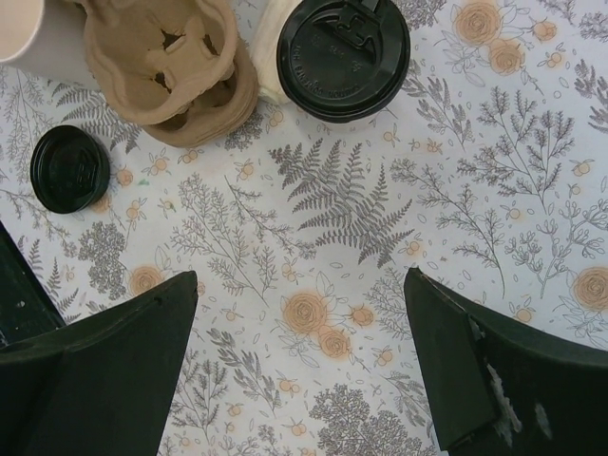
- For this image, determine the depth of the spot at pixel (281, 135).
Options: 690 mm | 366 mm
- 366 mm
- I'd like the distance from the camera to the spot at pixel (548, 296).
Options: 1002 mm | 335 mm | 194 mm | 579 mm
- 335 mm
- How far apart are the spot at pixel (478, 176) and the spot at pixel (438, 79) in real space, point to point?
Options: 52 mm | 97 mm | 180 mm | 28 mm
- 97 mm
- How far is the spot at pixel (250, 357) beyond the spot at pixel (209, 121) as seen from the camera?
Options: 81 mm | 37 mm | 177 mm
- 81 mm
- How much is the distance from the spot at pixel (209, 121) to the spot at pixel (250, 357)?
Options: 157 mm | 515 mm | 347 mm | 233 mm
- 233 mm
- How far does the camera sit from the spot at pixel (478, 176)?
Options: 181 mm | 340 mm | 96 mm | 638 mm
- 340 mm
